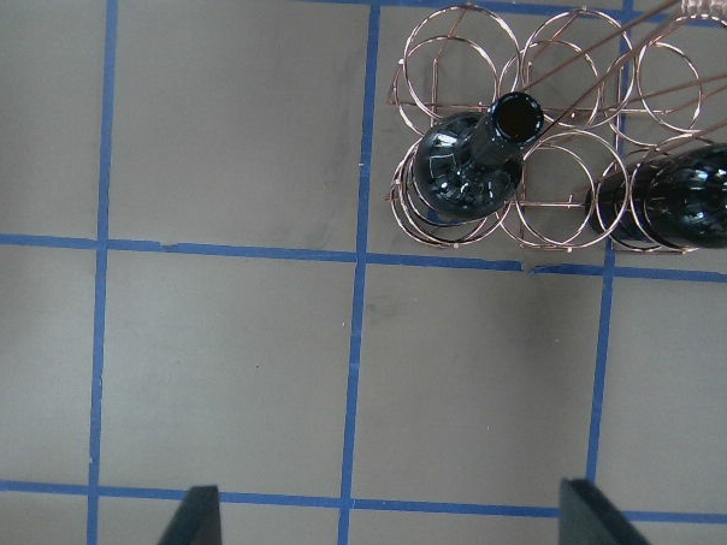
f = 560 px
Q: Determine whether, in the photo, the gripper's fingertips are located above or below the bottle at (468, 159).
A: The gripper's fingertips appear below the bottle at (468, 159) in the photo.
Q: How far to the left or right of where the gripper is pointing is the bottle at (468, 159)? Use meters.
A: 0.062 meters to the right, more or less.
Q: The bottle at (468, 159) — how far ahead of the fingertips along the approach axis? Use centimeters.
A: About 18.7 centimeters along the axis.
